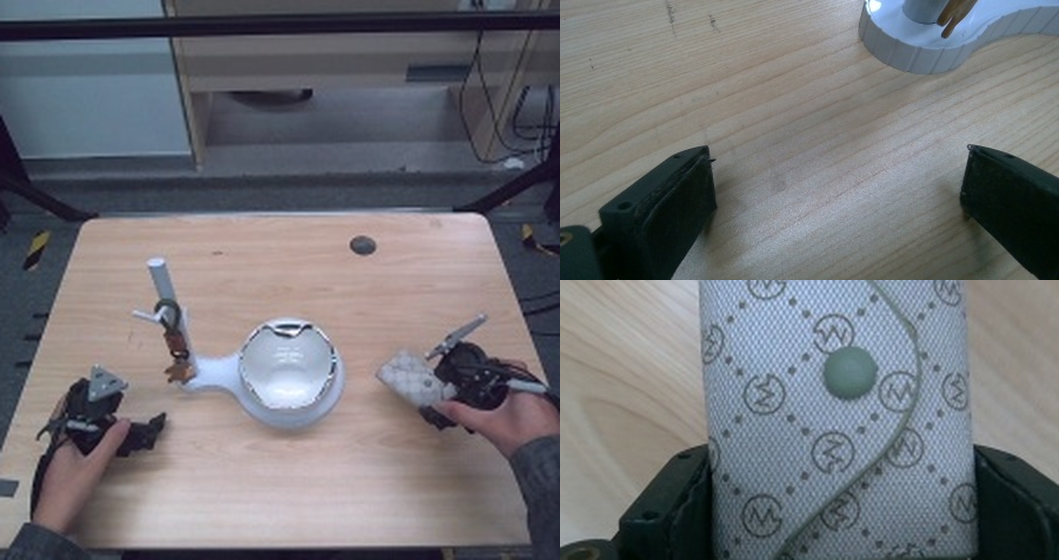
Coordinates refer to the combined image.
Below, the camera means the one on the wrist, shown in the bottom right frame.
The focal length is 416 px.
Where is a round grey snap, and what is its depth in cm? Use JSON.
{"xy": [850, 372], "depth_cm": 8.1}
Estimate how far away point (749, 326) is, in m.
0.08
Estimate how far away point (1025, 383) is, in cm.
15.3
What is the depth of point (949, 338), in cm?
8.5
